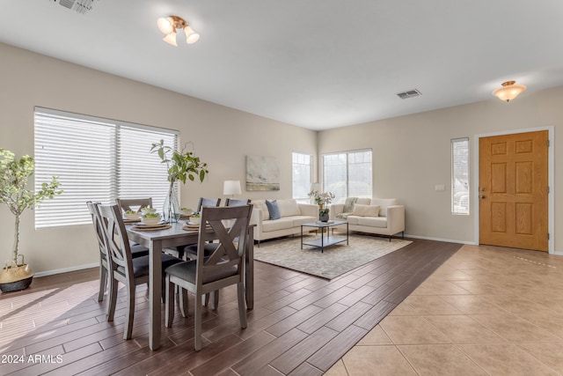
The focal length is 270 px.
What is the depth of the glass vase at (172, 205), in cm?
262.1
